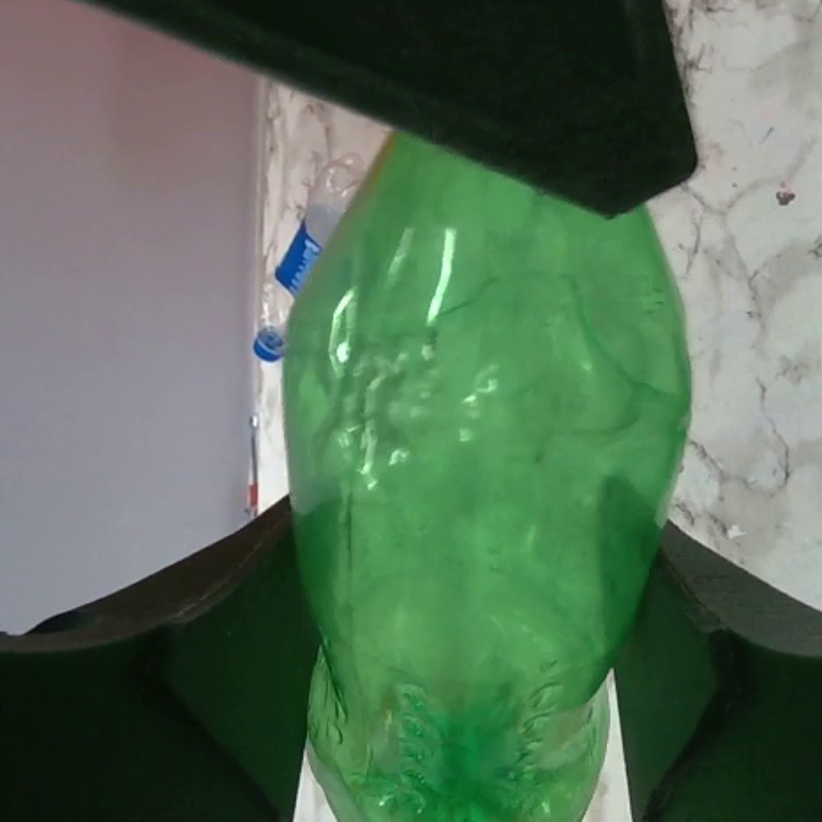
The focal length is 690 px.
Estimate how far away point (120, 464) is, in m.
0.666
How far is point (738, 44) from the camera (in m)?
0.371
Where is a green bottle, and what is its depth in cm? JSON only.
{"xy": [487, 371], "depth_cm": 9.5}
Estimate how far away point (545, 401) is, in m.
0.098
